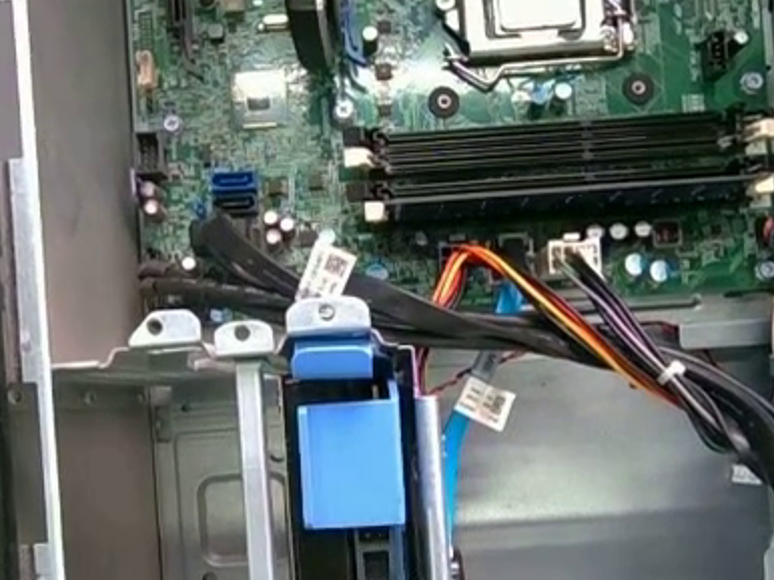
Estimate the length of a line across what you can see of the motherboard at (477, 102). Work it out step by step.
Actual size: about 24.3 cm
Edges: (135, 102), (768, 102)
Size in pixels = 768 - 135 = 633 px
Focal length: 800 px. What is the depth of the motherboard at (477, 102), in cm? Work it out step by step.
Depth = focal length * actual size / size in pixels = 800 * 24.3 / 633 = 30.7 cm
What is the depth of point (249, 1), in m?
0.30
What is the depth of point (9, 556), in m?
0.15
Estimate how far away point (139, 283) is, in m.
0.29
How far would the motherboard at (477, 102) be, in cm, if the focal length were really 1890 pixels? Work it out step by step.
Depth = focal length * actual size / size in pixels = 1890 * 24.3 / 633 = 72.6 cm
